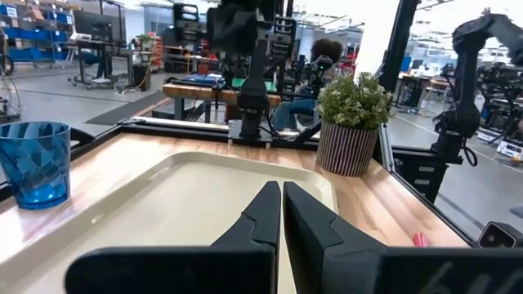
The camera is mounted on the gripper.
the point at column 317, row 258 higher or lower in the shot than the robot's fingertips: lower
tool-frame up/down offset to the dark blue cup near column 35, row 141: 55 mm down
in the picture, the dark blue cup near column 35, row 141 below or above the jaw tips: above
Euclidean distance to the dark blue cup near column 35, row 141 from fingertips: 400 mm
